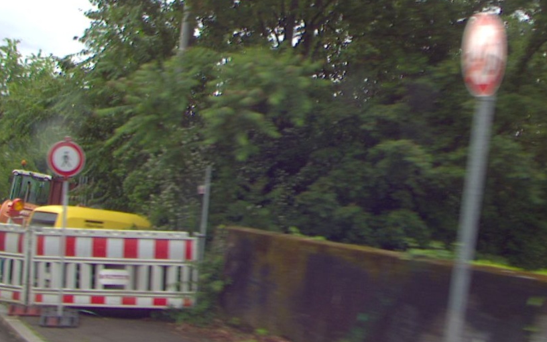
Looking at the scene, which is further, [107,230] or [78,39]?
[78,39]

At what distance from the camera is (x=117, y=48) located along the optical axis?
39.8ft

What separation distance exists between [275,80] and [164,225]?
149 inches

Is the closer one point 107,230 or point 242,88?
point 242,88

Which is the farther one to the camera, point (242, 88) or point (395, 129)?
point (395, 129)

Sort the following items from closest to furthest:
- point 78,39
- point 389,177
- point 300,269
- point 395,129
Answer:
1. point 300,269
2. point 389,177
3. point 395,129
4. point 78,39

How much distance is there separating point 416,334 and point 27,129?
490 inches

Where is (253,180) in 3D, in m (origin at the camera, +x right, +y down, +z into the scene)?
(-0.34, 0.16, 11.54)

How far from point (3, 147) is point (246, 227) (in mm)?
47297

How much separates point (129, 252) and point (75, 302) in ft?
3.00

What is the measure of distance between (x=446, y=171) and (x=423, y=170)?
40.8 inches

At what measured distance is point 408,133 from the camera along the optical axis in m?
10.4

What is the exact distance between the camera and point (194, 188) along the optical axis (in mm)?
10623

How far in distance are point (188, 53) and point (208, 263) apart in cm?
313

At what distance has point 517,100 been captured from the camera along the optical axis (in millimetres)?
9792

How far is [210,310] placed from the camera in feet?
27.5

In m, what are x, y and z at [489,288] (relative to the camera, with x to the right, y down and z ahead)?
(1.70, 0.90, 5.16)

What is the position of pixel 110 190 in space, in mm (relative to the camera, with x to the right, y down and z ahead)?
(-3717, 433, 15106)

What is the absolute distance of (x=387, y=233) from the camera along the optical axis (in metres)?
9.45

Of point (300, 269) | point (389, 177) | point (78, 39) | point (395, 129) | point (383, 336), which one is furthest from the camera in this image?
point (78, 39)

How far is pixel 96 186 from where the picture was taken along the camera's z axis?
12917mm

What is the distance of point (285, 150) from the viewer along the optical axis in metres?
11.8

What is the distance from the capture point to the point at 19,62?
51801 millimetres
